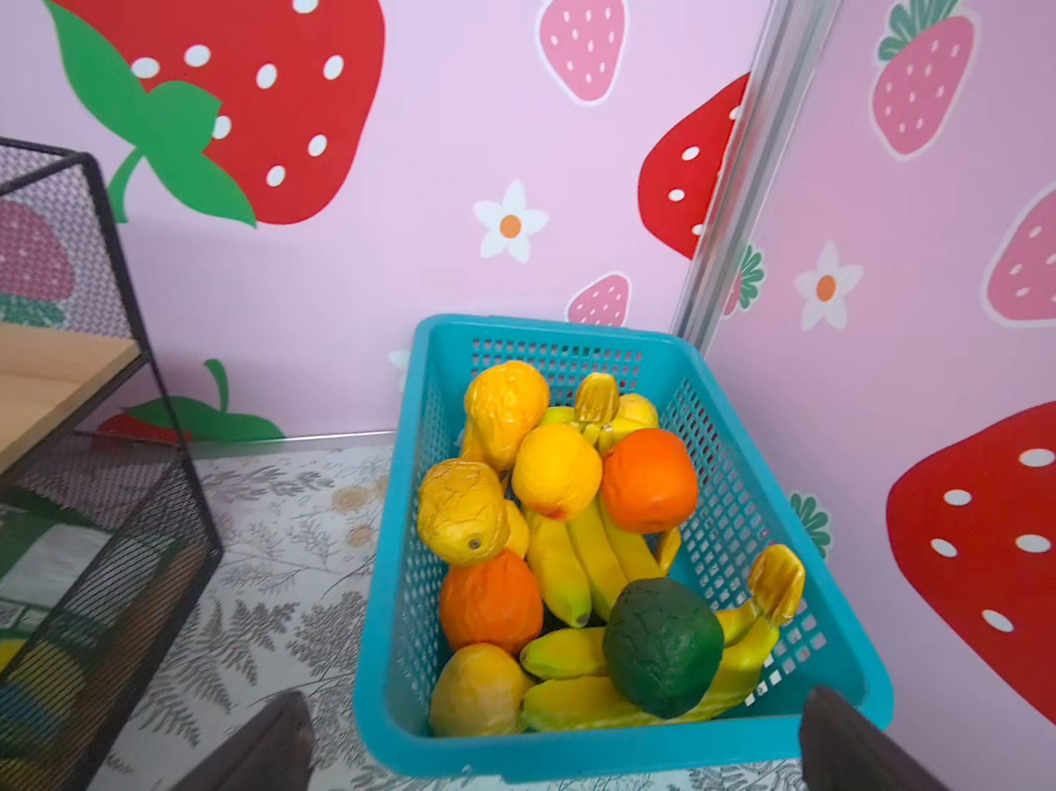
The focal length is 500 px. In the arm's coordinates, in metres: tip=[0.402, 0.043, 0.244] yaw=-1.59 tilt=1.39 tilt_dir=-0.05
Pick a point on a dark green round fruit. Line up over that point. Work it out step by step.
Dark green round fruit: at (665, 630)
Where the gripper would land: below the image
Gap right in the image ≈ 0.080 m
Gap up in the image ≈ 0.106 m
Image right, in the arm's axes = (cos(yaw), sin(yaw)) = (cos(-1.59), sin(-1.59)) = (-0.019, -1.000)
Image up, in the arm's axes = (-sin(yaw), cos(yaw)) = (1.000, -0.019)
Move = gap right · image right + gap up · image up = 0.080 · (-0.019, -1.000) + 0.106 · (1.000, -0.019) = (0.104, -0.082) m
Goal = tip + move = (0.402, 0.043) + (0.104, -0.082) = (0.506, -0.039) m
Length of the move = √(0.104² + (-0.082)²) = 0.132 m
Lined up before moving (within 0.02 m)? 0.132 ≥ 0.02, so no
